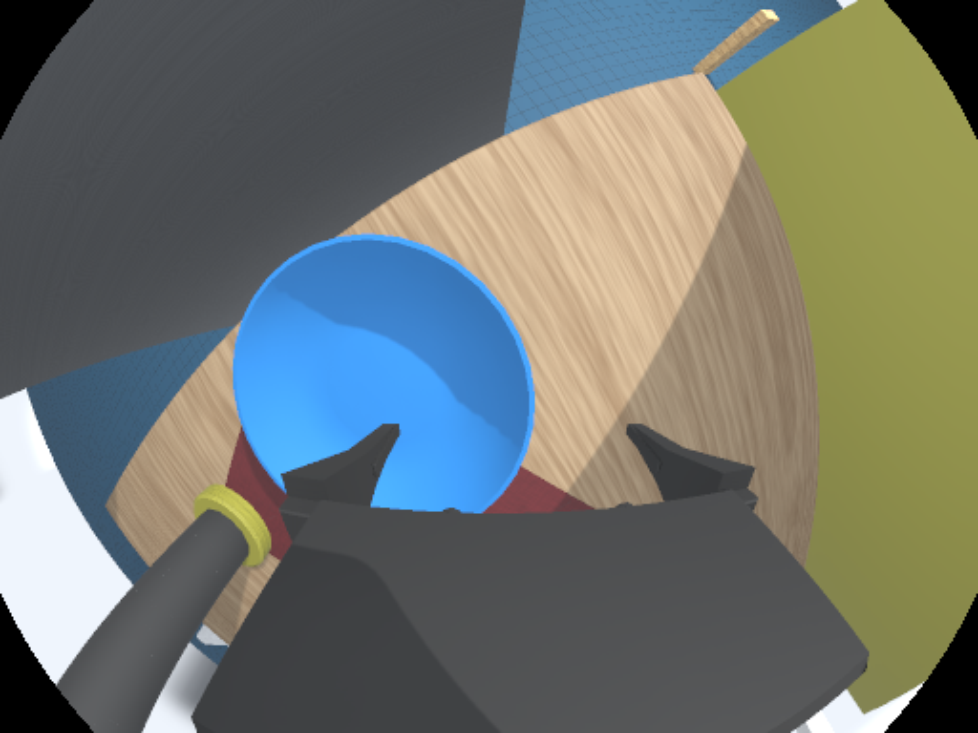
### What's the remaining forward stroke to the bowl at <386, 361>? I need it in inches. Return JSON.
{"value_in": 3.2}

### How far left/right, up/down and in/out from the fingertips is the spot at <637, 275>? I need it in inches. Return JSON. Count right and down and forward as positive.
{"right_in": 3.4, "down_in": -2.4, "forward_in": 3.7}

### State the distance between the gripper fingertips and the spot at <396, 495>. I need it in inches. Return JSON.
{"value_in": 5.1}

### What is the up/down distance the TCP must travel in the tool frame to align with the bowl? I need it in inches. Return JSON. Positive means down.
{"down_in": -0.2}

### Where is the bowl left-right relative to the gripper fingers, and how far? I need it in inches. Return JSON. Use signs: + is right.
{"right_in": -2.9}

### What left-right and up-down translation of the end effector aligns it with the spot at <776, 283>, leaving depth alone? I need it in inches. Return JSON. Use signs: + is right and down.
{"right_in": 8.9, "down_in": -2.7}

